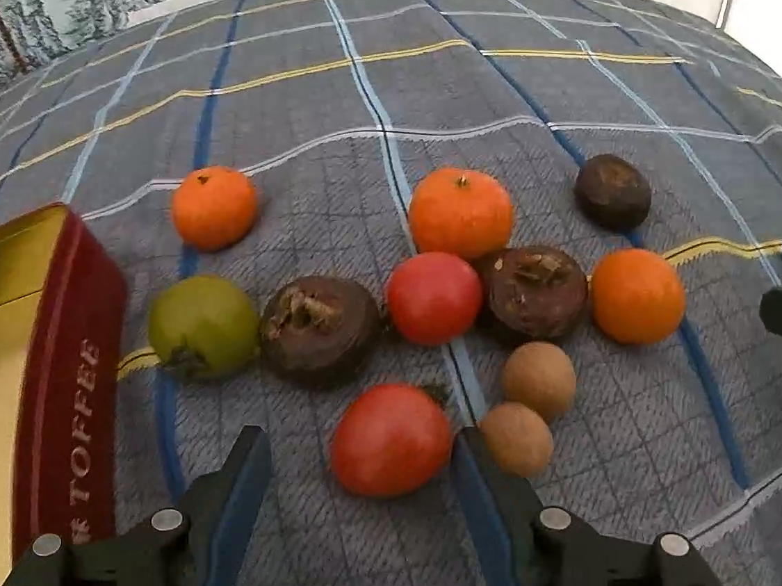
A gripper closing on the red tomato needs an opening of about 1.4 in.
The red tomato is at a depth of 4.2 in.
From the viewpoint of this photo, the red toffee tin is 4.9 in away.
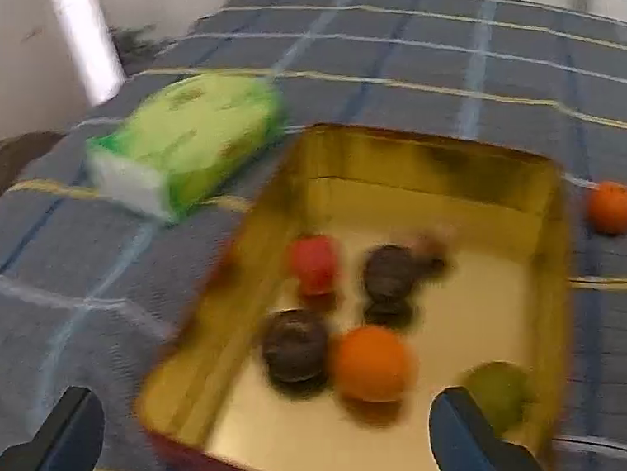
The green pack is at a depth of 13.7 in.
